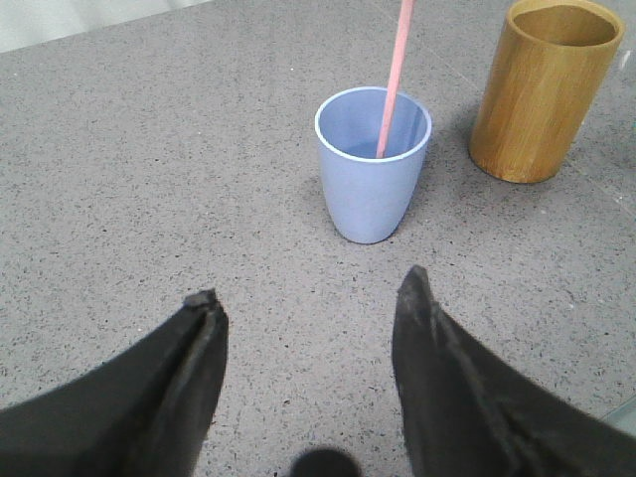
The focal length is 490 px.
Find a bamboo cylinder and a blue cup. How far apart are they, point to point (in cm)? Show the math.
Bamboo cylinder: pixel (535, 40), depth ≈ 34.0 cm
Blue cup: pixel (368, 189), depth ≈ 32.4 cm
Difference in the image plane ≈ 15.6 cm
Depth difference = 34.0 - 32.4 = 1.6 cm
Distance = √(difference in the image plane² + depth difference²) = √(15.6² + 1.6²) = 15.7 cm
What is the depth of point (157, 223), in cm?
41.2
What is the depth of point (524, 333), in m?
0.338
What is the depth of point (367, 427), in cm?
30.1
